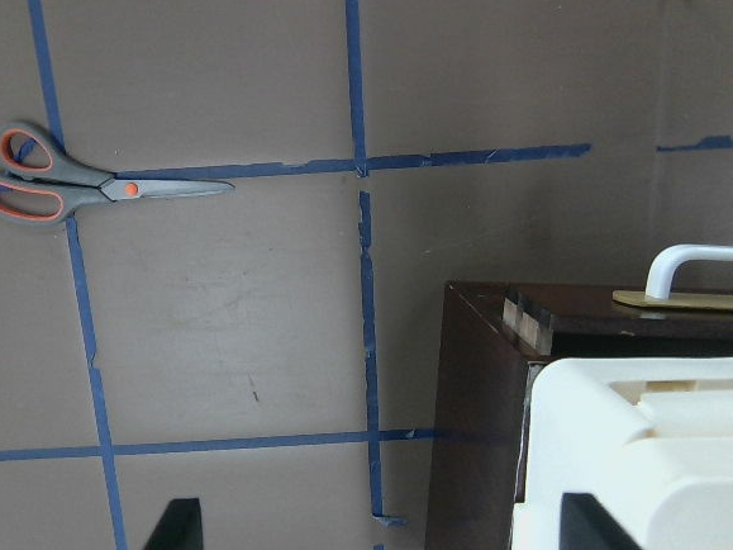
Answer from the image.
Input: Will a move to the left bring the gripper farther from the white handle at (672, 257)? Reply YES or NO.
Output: YES
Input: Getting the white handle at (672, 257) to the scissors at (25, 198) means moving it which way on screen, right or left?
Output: left
